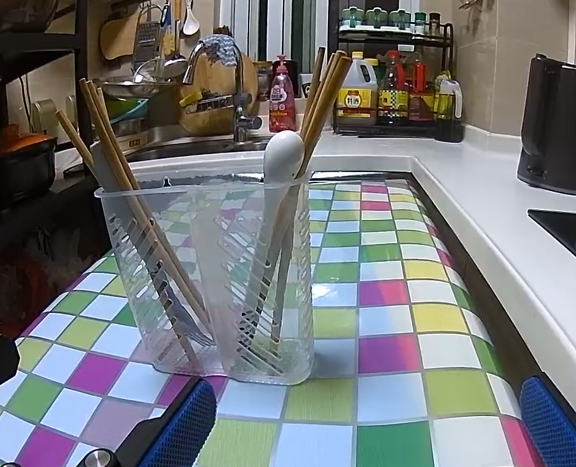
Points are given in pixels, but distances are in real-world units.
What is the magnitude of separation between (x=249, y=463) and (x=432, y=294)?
0.812 ft

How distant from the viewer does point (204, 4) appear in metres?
1.277

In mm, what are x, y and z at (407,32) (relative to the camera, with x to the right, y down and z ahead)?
(364, -694, 1102)

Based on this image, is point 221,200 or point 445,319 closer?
point 221,200

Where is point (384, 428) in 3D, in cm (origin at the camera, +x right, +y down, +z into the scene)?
(5.9, 12.7, 21.6)

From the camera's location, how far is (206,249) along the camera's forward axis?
0.242 metres

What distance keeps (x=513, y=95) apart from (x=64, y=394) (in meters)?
1.066

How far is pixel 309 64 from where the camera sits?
1.408 metres

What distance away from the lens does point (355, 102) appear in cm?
116.3

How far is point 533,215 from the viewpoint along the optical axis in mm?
417

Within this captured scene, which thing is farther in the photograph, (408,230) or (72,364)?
(408,230)

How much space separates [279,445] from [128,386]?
0.144 m

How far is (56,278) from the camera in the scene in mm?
899

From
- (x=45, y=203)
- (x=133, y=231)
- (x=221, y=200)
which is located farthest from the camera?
(x=45, y=203)

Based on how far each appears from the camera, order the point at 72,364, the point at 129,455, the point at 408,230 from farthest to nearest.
the point at 408,230, the point at 72,364, the point at 129,455

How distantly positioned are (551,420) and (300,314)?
0.630ft

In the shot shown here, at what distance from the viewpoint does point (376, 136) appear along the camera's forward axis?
1.142 meters

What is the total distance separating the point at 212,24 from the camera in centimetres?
130.6

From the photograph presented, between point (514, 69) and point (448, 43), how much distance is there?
40.9 centimetres

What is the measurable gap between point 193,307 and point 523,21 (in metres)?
1.010

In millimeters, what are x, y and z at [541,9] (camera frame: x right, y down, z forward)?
(617, -630, 702)

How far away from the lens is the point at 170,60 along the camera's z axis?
4.297 ft

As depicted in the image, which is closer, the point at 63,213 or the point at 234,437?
the point at 234,437
